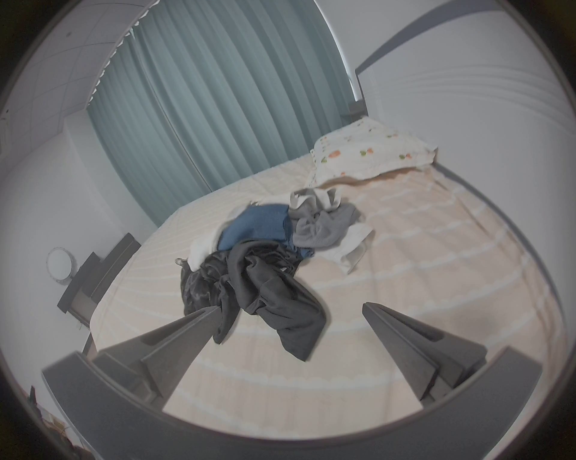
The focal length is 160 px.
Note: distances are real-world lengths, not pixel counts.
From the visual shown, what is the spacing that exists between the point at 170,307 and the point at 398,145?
0.881m

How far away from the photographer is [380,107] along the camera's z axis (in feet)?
1.888

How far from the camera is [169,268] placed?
21.90 inches

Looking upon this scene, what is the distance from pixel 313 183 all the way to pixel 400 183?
277 millimetres

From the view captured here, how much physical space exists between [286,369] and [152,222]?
10.714 feet

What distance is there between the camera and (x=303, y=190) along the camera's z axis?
0.377 m

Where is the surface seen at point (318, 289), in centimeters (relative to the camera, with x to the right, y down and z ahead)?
(5.6, 10.7, 26.5)

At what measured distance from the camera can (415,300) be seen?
177 mm

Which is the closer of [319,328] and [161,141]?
[319,328]

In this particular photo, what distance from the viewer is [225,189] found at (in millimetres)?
1213

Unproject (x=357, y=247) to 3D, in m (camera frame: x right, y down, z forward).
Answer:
(0.130, 0.033, 0.274)

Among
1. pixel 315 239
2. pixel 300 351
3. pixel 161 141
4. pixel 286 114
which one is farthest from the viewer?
pixel 161 141

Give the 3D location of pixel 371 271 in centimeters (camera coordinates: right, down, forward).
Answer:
(14.7, 7.3, 24.7)

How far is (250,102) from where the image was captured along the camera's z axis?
1.101 meters

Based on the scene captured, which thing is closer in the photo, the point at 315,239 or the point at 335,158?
the point at 315,239

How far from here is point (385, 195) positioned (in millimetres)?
381

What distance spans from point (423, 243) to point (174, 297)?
661 millimetres

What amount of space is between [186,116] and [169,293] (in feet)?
5.542

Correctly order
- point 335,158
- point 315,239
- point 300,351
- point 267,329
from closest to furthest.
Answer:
1. point 300,351
2. point 267,329
3. point 315,239
4. point 335,158

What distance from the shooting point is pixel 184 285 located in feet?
1.216

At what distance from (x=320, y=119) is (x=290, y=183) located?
944 millimetres

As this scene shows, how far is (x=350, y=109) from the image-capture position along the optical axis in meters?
1.002

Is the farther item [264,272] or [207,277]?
[207,277]
